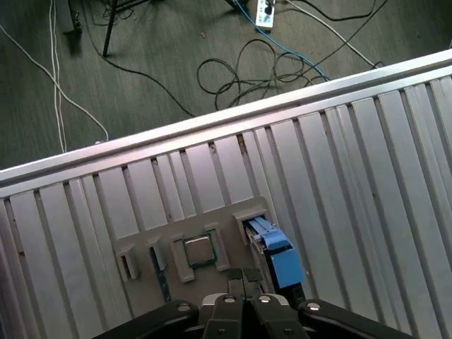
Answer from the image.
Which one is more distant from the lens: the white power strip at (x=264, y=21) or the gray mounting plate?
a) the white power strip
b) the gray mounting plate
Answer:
a) the white power strip
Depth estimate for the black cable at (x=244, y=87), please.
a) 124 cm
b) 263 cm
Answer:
a) 124 cm
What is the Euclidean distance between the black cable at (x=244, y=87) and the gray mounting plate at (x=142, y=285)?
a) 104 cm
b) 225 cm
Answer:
a) 104 cm
